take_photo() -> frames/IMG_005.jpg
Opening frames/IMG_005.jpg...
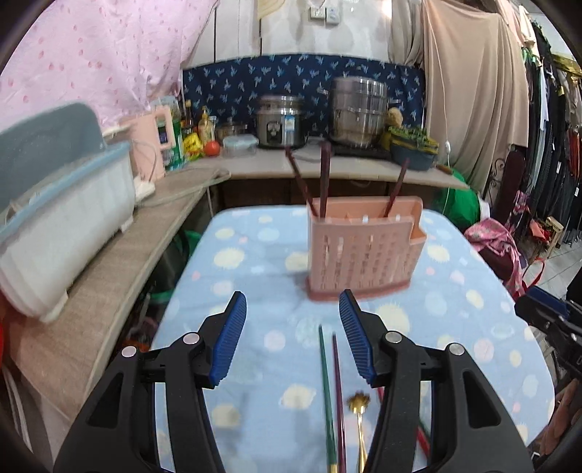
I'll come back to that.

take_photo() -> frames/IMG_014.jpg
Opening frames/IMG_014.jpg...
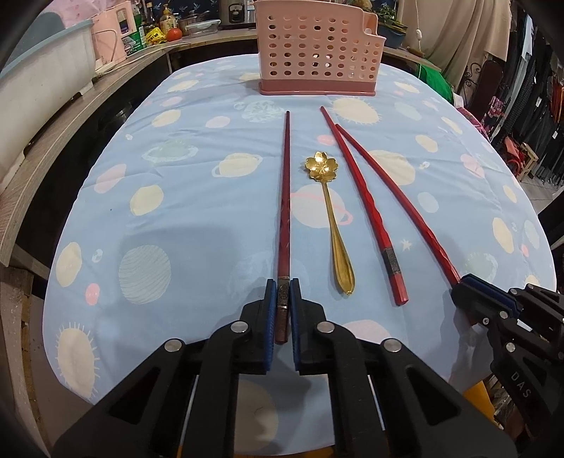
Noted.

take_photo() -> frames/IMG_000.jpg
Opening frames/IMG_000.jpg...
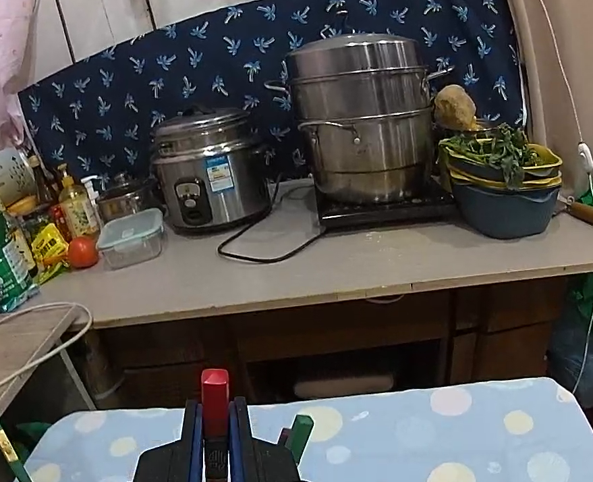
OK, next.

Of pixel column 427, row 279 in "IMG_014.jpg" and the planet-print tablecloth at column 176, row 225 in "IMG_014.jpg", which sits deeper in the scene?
The planet-print tablecloth at column 176, row 225 in "IMG_014.jpg"
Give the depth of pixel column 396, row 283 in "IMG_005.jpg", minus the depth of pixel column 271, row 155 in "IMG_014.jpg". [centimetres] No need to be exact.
15 centimetres
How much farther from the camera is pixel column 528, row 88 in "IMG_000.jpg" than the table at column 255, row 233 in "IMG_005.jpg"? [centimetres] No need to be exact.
42 centimetres
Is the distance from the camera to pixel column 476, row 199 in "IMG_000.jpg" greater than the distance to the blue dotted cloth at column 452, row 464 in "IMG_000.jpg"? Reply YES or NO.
YES
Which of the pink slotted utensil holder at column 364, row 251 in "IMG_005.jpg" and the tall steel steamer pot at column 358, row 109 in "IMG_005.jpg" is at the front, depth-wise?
The pink slotted utensil holder
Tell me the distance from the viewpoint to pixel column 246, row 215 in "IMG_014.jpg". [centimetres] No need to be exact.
16 centimetres
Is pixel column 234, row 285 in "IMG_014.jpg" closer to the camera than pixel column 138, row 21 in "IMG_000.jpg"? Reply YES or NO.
YES
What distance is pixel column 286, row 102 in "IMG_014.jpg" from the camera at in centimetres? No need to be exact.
25 centimetres
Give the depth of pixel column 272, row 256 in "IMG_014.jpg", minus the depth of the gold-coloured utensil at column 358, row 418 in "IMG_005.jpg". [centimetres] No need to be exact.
-5 centimetres
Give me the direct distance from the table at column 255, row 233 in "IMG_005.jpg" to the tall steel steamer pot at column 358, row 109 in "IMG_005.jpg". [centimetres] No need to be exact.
71 centimetres
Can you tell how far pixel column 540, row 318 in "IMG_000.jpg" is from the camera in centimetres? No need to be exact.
78 centimetres
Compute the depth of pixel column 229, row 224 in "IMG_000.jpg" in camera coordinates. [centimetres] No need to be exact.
92 centimetres
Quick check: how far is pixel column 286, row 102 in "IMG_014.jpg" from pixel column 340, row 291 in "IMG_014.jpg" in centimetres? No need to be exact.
24 centimetres
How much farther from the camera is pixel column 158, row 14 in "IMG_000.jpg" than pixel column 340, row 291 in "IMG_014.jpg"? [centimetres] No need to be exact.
95 centimetres
